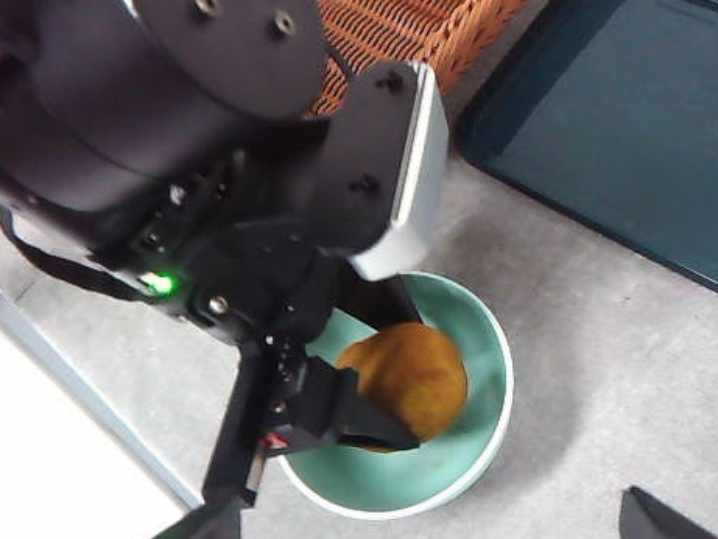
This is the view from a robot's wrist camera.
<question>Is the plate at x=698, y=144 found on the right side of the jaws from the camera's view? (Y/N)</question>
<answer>Y</answer>
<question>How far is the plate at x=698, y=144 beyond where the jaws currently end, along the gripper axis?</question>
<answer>29.1 cm</answer>
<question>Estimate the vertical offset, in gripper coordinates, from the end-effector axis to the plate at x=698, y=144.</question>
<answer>3.5 cm up</answer>
